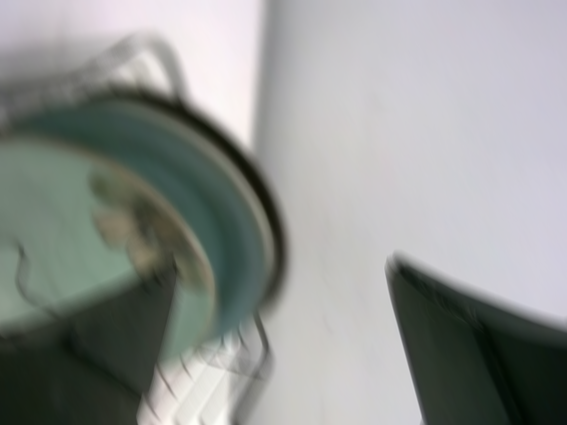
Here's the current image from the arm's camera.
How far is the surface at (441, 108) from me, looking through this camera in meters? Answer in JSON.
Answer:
{"value_m": 0.565}
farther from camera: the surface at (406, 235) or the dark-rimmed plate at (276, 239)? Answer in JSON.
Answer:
{"value": "surface at (406, 235)"}
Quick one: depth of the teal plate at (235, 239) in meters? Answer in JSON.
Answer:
{"value_m": 0.227}
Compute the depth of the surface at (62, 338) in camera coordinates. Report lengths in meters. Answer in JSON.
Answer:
{"value_m": 0.073}
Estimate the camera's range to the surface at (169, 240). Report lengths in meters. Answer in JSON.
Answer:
{"value_m": 0.205}
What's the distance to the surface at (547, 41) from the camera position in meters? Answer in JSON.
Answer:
{"value_m": 0.516}
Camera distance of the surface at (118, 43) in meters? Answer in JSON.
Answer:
{"value_m": 0.368}
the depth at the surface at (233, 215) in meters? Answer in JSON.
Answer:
{"value_m": 0.220}
